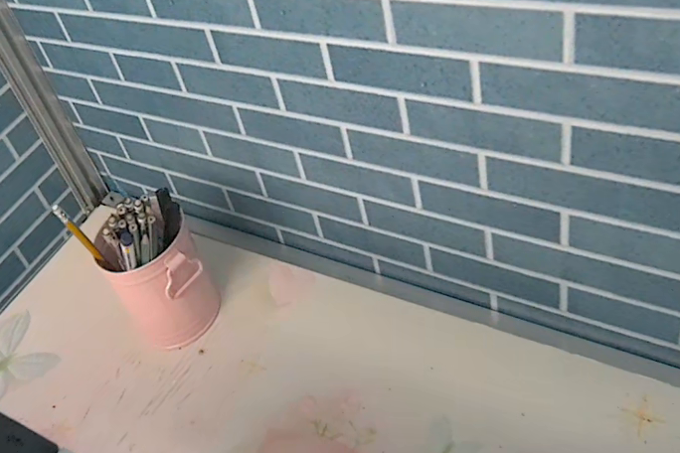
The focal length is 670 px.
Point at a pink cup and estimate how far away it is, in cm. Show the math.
Pixel: (168, 292)
Edge pixels: (129, 314), (206, 272)
Size in pixels = sqrt((206 - 129)**2 + (314 - 272)**2) = 88 px
True size ~ 8.3 cm
Distance = focal length * true size / size in pixels = 670 * 8.3 / 88 = 63.2 cm
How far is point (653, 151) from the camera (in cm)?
44.2
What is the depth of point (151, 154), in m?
0.81
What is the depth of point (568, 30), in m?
0.42
